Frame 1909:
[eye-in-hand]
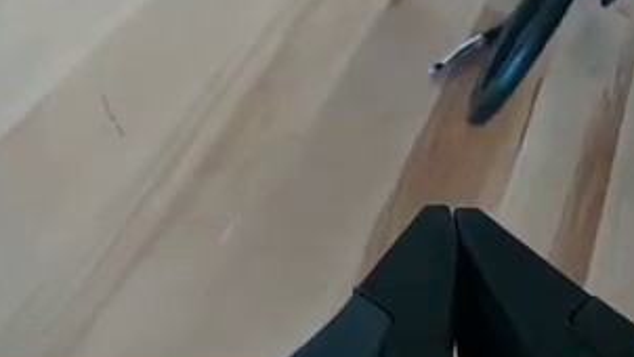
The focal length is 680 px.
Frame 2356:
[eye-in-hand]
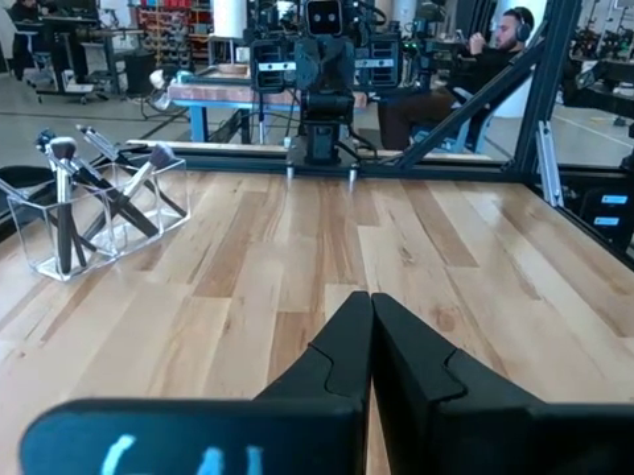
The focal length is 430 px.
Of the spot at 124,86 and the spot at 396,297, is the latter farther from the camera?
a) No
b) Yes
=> a
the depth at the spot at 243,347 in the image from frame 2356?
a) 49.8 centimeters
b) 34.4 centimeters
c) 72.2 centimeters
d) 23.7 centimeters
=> b
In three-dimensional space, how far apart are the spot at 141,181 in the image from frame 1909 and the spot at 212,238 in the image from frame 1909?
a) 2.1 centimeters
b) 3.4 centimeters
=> b
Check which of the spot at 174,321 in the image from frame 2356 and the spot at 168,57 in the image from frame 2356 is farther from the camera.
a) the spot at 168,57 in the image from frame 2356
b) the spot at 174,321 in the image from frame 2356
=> a
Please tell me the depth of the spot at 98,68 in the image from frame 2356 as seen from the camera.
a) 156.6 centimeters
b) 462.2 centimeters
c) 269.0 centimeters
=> b
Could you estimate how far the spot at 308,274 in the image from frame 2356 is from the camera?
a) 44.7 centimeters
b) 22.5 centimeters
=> a
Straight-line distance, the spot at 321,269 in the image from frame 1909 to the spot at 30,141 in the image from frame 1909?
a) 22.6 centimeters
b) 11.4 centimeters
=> b
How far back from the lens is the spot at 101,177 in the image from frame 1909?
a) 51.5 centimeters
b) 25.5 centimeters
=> b
